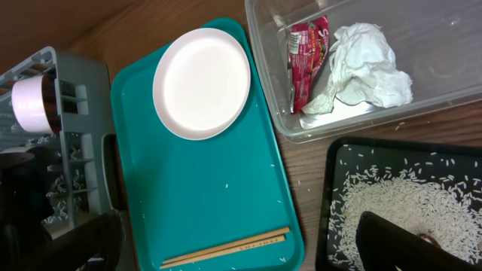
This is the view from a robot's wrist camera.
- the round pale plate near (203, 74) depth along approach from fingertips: 35.2 centimetres
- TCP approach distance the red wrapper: 29.4 centimetres
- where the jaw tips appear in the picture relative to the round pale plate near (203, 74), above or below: Below
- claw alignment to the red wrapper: Right 9.6 centimetres, then up 5.4 centimetres
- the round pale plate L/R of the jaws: Left
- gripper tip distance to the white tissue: 27.4 centimetres
